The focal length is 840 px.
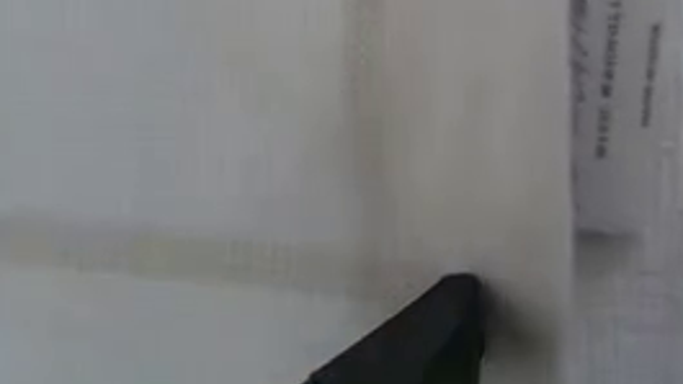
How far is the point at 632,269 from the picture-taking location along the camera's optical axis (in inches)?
4.33

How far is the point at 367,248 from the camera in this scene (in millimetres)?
119

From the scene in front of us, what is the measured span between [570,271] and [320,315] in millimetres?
36

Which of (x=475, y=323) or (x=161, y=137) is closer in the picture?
(x=475, y=323)

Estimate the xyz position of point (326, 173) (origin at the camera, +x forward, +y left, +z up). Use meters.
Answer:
(0.119, 0.002, 0.003)

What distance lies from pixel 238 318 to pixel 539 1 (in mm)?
61

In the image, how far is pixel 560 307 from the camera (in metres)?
0.112

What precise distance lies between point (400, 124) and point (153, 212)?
0.123 ft

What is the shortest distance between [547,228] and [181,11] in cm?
5.9

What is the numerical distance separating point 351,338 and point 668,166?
0.166 feet

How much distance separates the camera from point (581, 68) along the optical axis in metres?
0.109

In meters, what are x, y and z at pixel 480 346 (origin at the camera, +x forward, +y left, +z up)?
(0.100, -0.017, -0.019)

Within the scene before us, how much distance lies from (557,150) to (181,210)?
0.054 m

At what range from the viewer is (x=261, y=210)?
122 mm

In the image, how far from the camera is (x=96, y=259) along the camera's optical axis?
0.421 ft

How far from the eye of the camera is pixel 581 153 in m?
0.110

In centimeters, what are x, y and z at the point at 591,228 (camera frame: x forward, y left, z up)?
(11.1, -3.4, -0.5)

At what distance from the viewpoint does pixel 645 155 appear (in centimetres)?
10.8

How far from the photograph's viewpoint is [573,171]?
11.1cm

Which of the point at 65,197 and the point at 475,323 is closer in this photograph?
the point at 475,323
